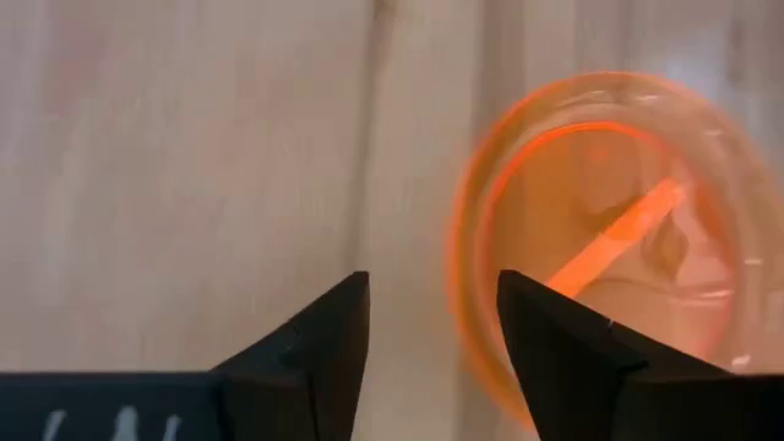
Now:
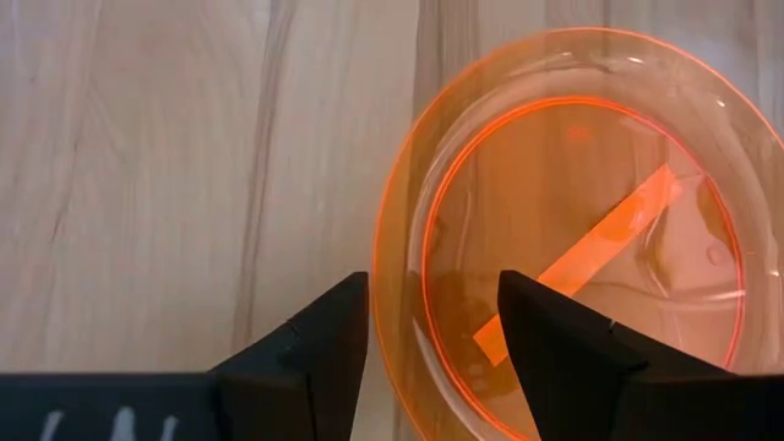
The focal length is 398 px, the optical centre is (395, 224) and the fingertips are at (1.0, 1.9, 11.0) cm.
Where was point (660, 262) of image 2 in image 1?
[663, 261]
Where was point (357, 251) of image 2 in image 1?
[431, 246]
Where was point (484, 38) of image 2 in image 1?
[526, 83]
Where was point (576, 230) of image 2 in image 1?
[594, 232]
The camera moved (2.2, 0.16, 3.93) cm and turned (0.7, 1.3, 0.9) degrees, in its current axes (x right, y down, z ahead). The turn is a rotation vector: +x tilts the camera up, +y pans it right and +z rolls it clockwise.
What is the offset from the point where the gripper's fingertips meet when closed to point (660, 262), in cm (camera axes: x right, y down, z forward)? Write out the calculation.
In image 1: (663, 261)
Lens distortion: small
With the camera's turn undone = (663, 261) rotated by (-0.7, -1.3, -0.9) degrees = (651, 261)
Disparity in x = 651 - 660 = -9 px, too small to triangulate
Depth ≈ 13.2 cm
Right of the camera = (x - centre x) · depth / focal length = (660 - 395) · 13.2 / 398 = 8.8 cm
Down from the camera = (y - centre y) · depth / focal length = (262 - 224) · 13.2 / 398 = 1.3 cm
From the fingertips = (right, down, depth) - fingertips = (8.8, 1.3, 13.2) - (1.0, 1.9, 11.0) = (7.8, -0.6, 2.2) cm
If I closed now, would that point be between the fingertips? no
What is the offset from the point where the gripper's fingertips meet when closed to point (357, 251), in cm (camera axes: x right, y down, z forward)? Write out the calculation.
In image 1: (431, 246)
Lens distortion: small
With the camera's turn undone = (431, 246) rotated by (-0.7, -1.3, -0.9) degrees = (422, 250)
Disparity in x = 422 - 357 = 65 px
Pixels from centre = 422 - 395 = 27 px
Depth = (focal length · move right - pixels from centre · move ahead) / disparity = (398 · 2.2 - 27 · 3.93) / 65 = (875.6 - 106.11) / 65 = 769.49 / 65 = 11.8 cm
Right of the camera = (x - centre x) · depth / focal length = (357 - 395) · 11.8 / 398 = -1.1 cm
Down from the camera = (y - centre y) · depth / focal length = (251 - 224) · 11.8 / 398 = 0.8 cm
From the fingertips = (right, down, depth) - fingertips = (-1.1, 0.8, 11.8) - (1.0, 1.9, 11.0) = (-2.1, -1.1, 0.8) cm
If I closed now, would that point be between the fingertips? maybe
